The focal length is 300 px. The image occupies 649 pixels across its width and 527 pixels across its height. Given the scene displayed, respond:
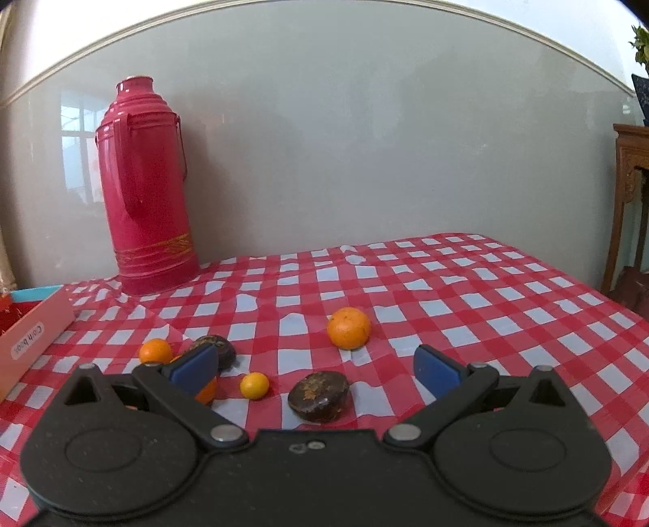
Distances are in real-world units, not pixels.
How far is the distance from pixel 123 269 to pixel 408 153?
1.821 feet

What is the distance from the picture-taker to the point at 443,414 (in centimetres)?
6.2

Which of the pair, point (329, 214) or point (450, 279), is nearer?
point (450, 279)

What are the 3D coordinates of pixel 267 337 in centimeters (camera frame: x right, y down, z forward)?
(-5.0, 6.3, 29.9)

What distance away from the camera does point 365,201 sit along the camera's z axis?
563 millimetres

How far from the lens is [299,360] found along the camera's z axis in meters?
0.257

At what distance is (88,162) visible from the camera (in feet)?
1.557

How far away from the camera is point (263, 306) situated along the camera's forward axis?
361mm

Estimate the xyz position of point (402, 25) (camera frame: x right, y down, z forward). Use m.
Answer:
(0.175, -0.514, 0.444)

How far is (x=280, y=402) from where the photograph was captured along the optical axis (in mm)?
210

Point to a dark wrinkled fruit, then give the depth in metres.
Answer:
[320,397], 0.183 metres

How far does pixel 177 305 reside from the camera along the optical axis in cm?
38.5

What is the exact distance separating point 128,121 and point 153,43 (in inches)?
10.94

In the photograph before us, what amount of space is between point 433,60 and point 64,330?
0.816m

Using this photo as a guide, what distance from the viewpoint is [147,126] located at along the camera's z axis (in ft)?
1.152

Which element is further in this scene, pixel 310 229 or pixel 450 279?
pixel 310 229

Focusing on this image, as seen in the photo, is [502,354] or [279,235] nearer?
[502,354]

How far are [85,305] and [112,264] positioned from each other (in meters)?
0.185
